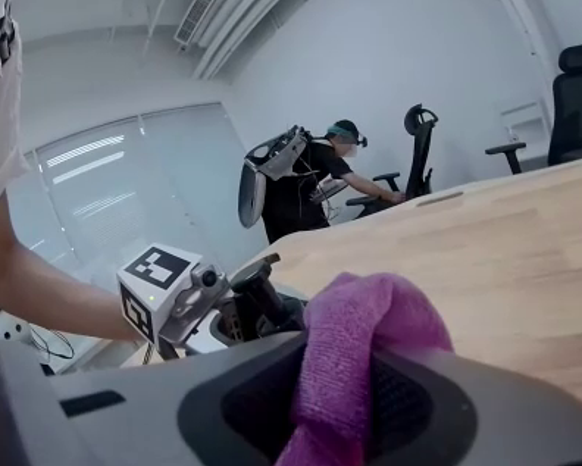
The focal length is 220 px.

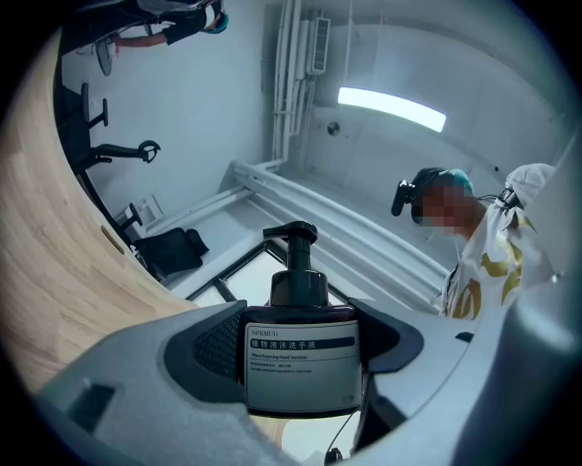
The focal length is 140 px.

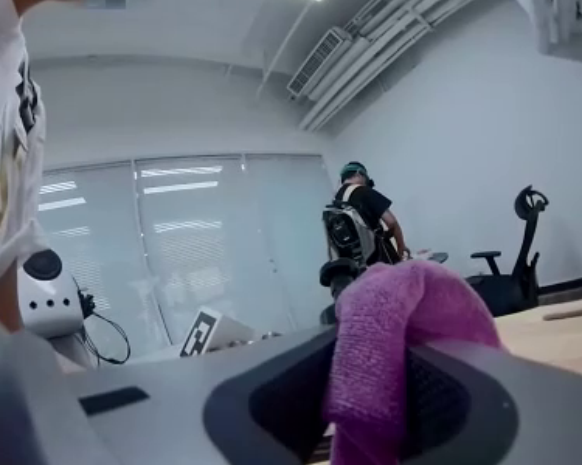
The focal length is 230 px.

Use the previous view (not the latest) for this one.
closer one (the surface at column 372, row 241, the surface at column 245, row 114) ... The surface at column 372, row 241
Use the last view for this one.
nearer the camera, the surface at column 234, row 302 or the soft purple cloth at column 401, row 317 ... The soft purple cloth at column 401, row 317
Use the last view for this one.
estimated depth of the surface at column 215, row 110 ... 2.56 m
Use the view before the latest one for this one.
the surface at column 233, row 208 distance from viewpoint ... 1.96 m
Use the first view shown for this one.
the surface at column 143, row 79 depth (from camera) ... 2.04 m
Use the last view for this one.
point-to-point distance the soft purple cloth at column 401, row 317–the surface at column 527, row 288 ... 1.53 m
